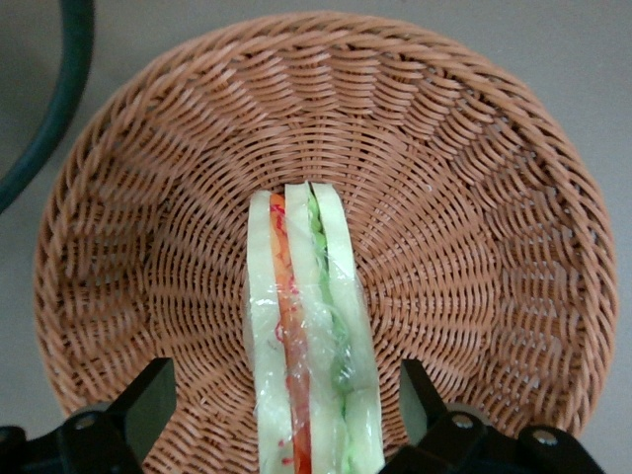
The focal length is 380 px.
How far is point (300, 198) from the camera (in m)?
0.195
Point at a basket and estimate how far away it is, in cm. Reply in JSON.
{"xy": [473, 188], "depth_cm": 22.0}
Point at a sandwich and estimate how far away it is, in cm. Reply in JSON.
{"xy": [308, 345], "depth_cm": 15.6}
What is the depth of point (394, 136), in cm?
21.8
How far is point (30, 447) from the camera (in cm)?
10.1
